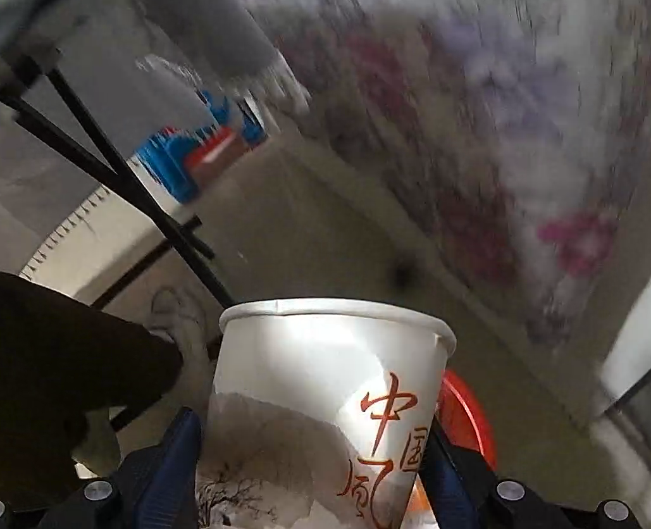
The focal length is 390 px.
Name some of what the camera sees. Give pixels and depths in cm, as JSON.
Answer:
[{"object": "drab floor", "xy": [355, 238], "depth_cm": 92.7}]

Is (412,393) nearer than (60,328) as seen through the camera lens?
Yes

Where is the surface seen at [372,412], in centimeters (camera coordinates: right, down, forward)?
(1.1, 3.3, 8.4)

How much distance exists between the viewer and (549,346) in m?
0.314

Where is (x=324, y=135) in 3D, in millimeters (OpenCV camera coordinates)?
(-1, -201, 585)

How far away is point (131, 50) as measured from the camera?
0.728 m

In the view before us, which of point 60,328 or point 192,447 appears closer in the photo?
point 192,447

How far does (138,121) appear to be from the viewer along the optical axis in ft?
2.849

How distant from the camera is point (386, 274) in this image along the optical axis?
2.744ft

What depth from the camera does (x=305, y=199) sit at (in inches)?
42.33

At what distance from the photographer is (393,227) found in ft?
2.727

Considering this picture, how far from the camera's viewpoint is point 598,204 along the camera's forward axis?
18.3cm

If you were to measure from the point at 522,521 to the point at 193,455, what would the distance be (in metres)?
0.090

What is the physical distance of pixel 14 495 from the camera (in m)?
0.147

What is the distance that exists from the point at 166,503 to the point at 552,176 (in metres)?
0.229

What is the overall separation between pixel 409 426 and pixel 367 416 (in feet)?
0.034

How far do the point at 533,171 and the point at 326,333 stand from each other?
0.575ft

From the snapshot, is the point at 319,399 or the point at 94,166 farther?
the point at 94,166
